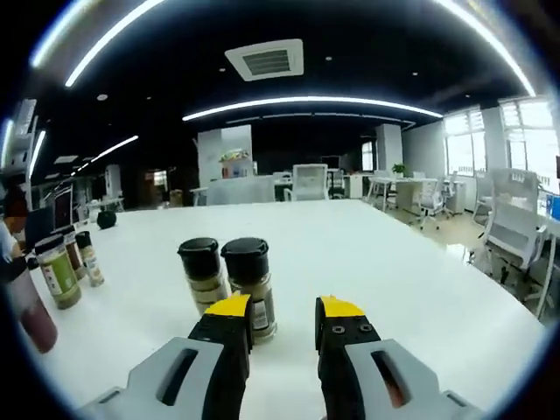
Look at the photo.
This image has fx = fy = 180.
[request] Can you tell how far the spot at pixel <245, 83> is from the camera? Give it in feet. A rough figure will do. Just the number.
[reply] 9
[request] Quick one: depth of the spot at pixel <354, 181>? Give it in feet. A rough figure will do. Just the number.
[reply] 17
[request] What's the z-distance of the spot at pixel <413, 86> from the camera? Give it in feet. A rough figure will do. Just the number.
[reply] 7
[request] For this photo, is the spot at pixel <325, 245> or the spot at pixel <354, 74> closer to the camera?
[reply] spot at pixel <325, 245>
